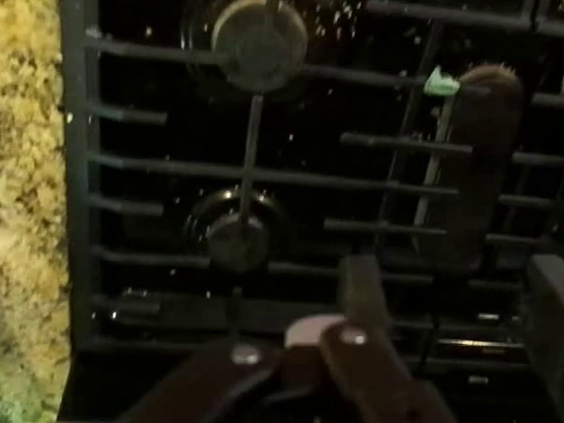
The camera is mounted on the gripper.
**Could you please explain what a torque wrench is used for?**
It is used to tighten bolts or nuts to a specific torque.

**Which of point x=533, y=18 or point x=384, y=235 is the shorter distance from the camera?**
point x=533, y=18

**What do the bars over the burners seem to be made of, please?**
Dark metal, perhaps cast iron

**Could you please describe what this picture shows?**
A wrist or gripper camera looks down at a dark gas stovetop with burners, bar grates and scattered pale crumbs, with a speckled counter on the left and the gripper's dark jaws at the bottom.

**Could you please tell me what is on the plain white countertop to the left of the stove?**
The countertop on the left isn't plain white; it is speckled in yellowish and brown tones.

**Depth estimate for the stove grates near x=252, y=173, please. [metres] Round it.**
0.66

